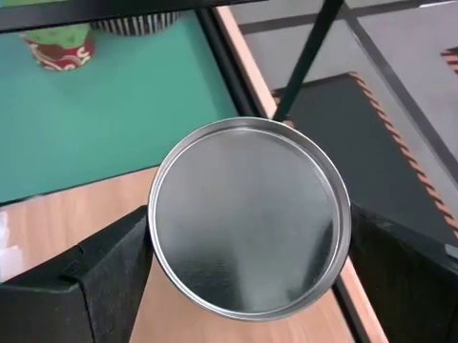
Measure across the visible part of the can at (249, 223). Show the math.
Physical span ≈ 6.8 cm
Opposite edges: (249, 117), (249, 320)
Span in pixels = 320 − 117 = 203 px
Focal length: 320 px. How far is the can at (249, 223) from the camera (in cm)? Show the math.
Distance from the camera = focal length × physical span / span in pixels = 320 × 6.8 / 203 = 10.7 cm
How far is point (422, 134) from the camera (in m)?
1.478
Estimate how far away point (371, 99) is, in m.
1.538
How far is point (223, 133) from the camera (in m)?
0.114
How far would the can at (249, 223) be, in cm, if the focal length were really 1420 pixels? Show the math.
Distance from the camera = focal length × physical span / span in pixels = 1420 × 6.8 / 203 = 47.6 cm
